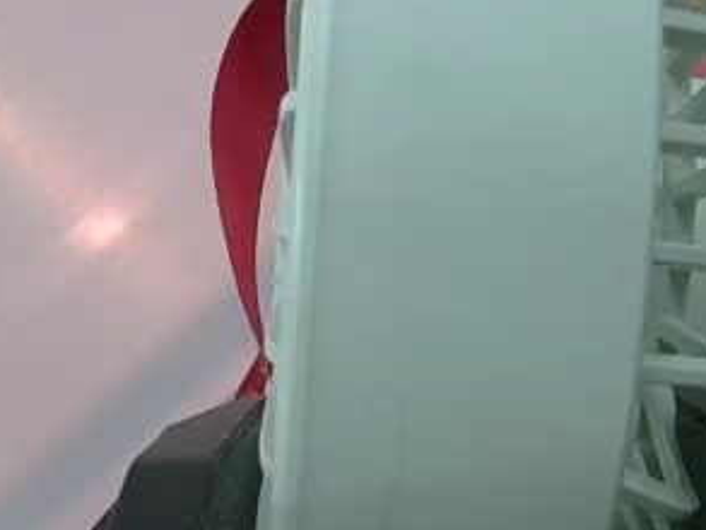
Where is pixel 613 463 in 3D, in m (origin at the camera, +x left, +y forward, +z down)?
(-0.019, 0.068, 0.015)

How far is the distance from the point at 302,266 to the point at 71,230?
0.71m

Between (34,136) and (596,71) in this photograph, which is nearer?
(596,71)

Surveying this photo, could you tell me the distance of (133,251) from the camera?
0.75 meters

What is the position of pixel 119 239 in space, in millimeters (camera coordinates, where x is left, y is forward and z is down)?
(179, 749, -18)

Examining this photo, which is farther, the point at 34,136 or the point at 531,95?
the point at 34,136

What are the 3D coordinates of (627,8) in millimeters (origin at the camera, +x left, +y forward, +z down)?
(-21, 71, -19)

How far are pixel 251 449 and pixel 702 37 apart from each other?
0.05 m

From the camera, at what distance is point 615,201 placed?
68mm

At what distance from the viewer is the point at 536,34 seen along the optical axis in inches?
2.78

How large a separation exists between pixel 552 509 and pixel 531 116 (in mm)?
29

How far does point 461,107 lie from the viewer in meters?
0.07

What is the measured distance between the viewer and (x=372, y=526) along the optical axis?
0.224 ft

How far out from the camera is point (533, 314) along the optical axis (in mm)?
68

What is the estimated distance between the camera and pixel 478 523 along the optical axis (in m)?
0.07

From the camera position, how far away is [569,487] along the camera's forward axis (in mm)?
68

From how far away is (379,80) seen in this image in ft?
0.23

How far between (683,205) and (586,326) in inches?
0.85
